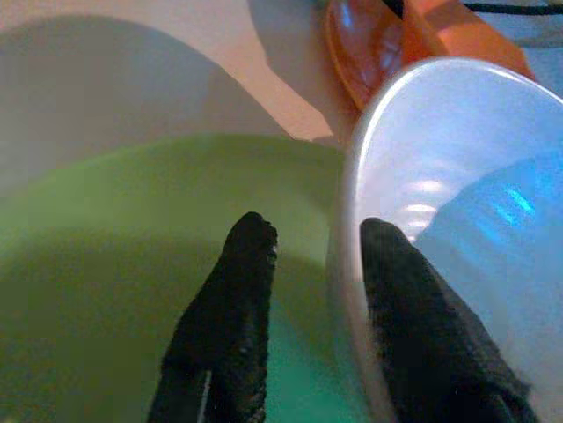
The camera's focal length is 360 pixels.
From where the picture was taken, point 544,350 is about 13.6 centimeters away.
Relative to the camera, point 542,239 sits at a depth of 14.3 centimeters.
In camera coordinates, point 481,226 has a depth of 14.7 centimeters.
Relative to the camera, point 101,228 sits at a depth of 11.1 centimeters.
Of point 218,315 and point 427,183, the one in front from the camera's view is point 218,315.
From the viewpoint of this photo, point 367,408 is 6.2 centimeters away.
